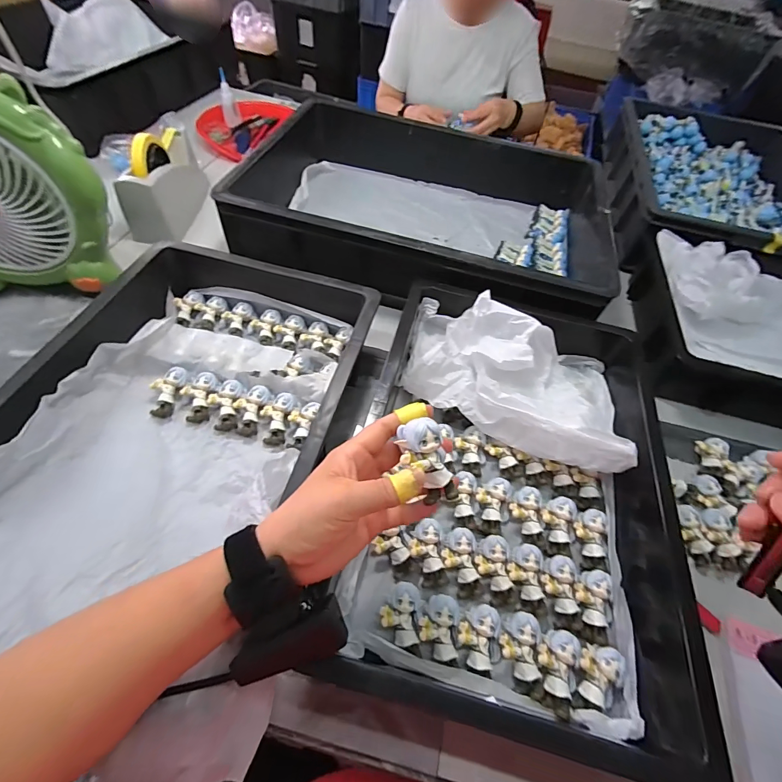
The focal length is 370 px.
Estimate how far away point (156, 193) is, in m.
0.619
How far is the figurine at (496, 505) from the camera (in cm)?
41.7
